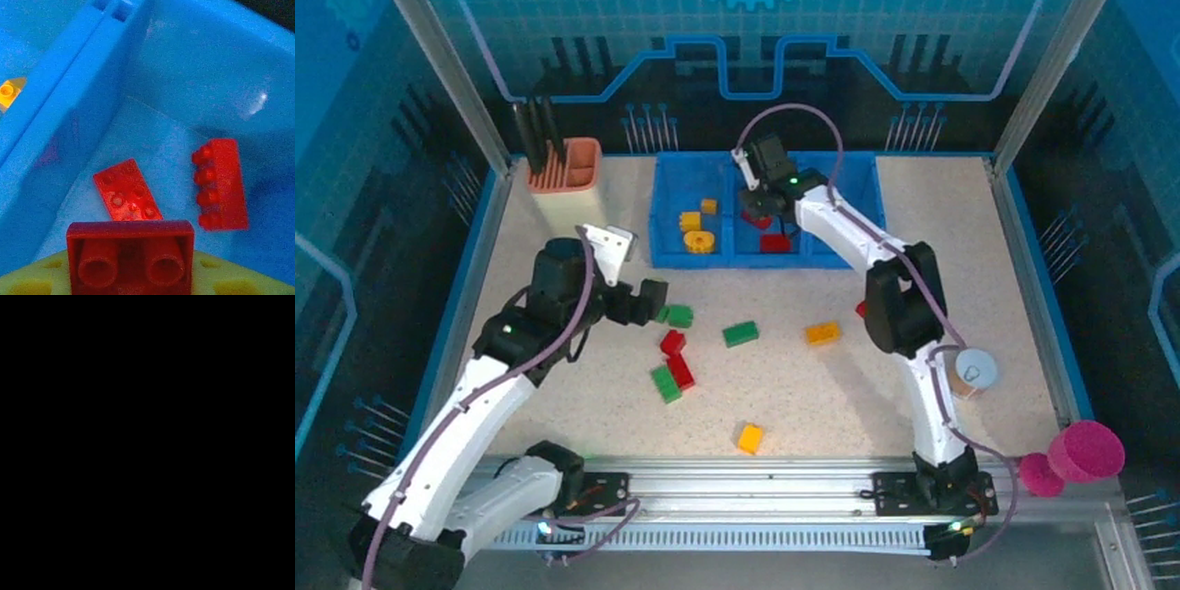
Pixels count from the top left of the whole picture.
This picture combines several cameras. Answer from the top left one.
Input: how far away is the red brick at [130, 270] from the camera in this shot
Output: It's 7.3 centimetres away.
Input: How much distance separates the camera from pixel [265, 163]?
Output: 21.8 centimetres or so.
Input: Camera-to-pixel [91, 229] range?
Output: Its depth is about 7.1 centimetres.
Input: From the camera, how far is pixel [197, 53]?
Output: 16.6 centimetres from the camera.
